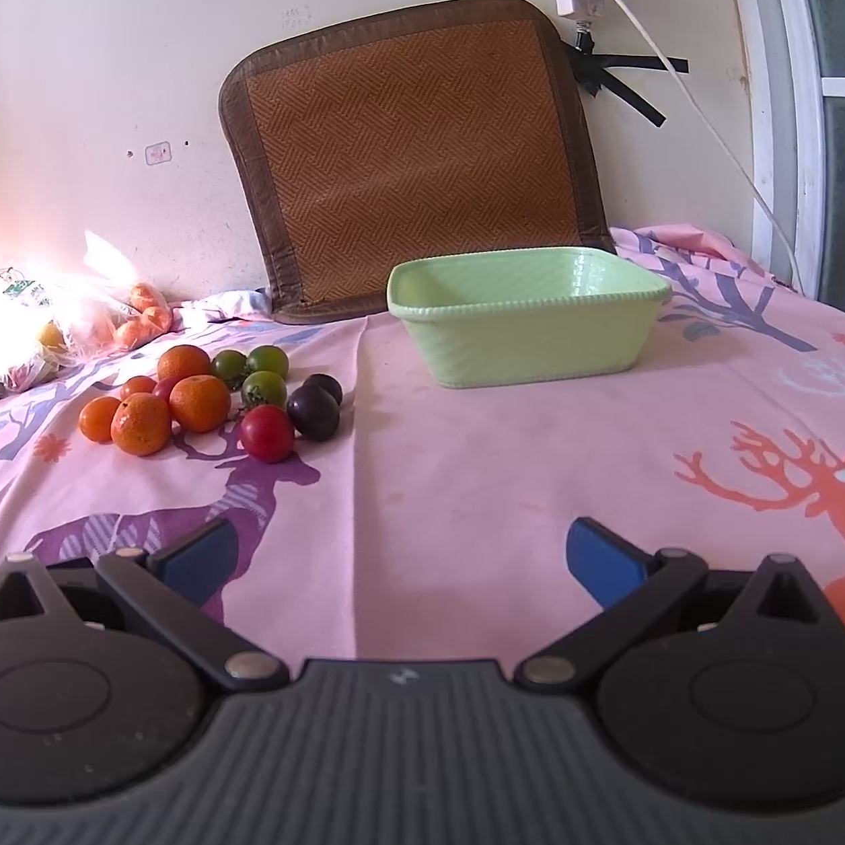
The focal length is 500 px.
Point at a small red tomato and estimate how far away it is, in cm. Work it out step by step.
Location: (268, 434)
Opposite edges: (267, 404), (267, 462)
Apparent size = 462 - 404 = 58 px
Physical size: about 2.9 cm
Distance from the camera = focal length * physical size / apparent size = 500 * 2.9 / 58 = 25.0 cm
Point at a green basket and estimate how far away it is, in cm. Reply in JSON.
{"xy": [518, 316], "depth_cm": 25.5}
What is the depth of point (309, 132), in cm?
47.7
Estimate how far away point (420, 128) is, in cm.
47.4
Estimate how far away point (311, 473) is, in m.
0.23
